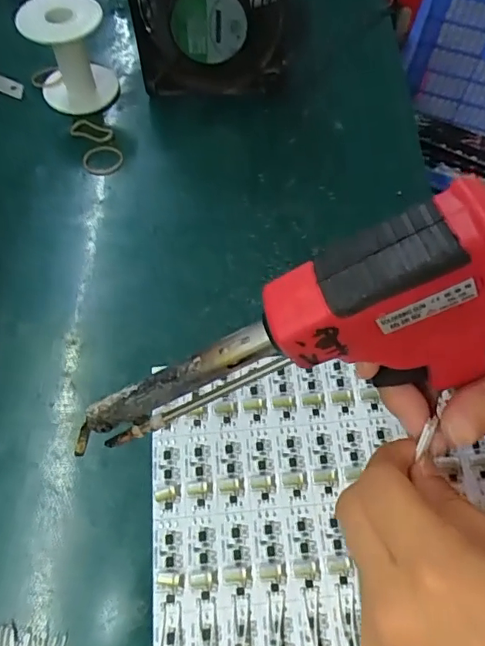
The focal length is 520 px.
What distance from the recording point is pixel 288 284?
0.180m

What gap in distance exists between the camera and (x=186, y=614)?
26.1 centimetres

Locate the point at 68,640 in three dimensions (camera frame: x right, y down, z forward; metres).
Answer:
(-0.087, 0.159, 0.257)

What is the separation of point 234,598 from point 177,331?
165 mm

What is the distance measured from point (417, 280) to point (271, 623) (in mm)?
197

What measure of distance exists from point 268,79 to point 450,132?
1.091 meters

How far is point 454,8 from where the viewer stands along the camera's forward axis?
3.779 ft

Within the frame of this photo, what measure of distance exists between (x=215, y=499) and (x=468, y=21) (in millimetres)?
1305

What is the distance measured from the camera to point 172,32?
42.8 centimetres

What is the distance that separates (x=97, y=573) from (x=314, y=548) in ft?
0.382

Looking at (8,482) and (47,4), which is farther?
(47,4)

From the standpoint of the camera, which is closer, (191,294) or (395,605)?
(395,605)

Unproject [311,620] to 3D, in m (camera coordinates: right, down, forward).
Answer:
(0.035, 0.151, 0.259)

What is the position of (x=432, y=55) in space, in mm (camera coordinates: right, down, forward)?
(457, -645, 1256)

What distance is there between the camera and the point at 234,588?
266 millimetres

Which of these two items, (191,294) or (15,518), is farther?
(191,294)

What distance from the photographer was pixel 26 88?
472 millimetres

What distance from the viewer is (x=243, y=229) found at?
392mm

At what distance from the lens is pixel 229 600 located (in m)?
0.264

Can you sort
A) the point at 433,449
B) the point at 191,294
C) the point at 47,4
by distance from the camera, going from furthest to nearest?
the point at 47,4
the point at 191,294
the point at 433,449

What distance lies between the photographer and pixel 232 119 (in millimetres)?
451

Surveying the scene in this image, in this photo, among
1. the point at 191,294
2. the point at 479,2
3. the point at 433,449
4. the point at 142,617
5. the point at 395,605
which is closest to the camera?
the point at 395,605

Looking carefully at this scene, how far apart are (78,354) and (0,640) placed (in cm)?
16.0
